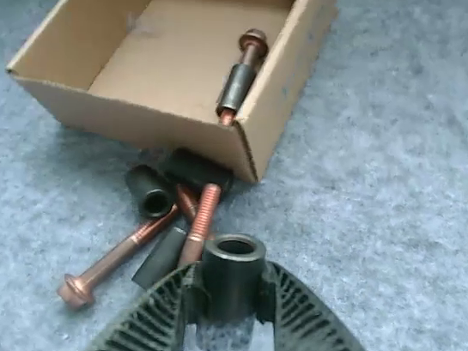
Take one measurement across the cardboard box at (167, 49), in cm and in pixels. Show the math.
Real size ~ 15.8 cm
Opposite edges: (49, 13), (300, 90)
Size in the image = sqrt((300 - 49)**2 + (90 - 13)**2) = 263 px
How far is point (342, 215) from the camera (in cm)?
20.0
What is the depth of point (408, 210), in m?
0.195
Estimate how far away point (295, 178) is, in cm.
21.5
